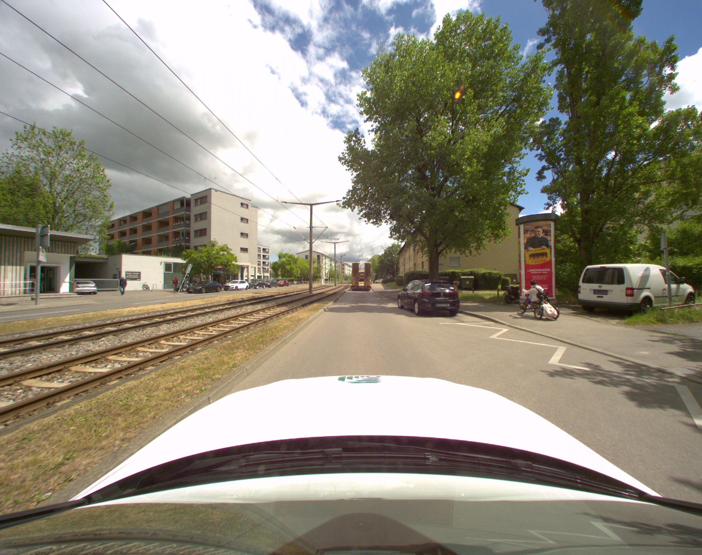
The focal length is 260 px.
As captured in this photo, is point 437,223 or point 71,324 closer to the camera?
point 71,324

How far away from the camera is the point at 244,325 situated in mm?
9730

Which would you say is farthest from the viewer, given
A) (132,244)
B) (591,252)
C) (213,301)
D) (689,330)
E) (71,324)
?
(132,244)

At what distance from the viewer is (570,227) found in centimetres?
1371

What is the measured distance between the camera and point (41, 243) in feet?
64.7

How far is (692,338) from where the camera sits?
601cm

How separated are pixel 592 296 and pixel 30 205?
46.8 metres

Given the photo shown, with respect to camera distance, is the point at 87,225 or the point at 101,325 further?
the point at 87,225

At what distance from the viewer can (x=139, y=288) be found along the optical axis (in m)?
37.7

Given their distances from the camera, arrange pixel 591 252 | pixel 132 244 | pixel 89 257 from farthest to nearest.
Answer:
pixel 132 244 → pixel 89 257 → pixel 591 252

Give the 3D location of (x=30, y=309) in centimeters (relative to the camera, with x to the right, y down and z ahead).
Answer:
(-1818, 184, 1465)

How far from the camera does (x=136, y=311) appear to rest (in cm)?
1266

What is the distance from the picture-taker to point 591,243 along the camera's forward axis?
13321 mm

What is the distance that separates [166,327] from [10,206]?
38.1 meters

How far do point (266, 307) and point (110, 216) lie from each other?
35.2 metres

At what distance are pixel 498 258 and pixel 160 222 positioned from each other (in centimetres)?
6058

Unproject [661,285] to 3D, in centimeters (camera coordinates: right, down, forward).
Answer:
(1062, 31, 912)

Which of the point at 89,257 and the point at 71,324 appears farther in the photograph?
the point at 89,257

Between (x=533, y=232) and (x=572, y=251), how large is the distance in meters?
4.73

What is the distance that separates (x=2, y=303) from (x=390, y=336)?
26041 millimetres

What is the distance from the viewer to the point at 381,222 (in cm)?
2141

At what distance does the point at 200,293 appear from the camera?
29683mm

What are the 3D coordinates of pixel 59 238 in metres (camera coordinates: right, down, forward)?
(-22.47, -2.83, 19.93)
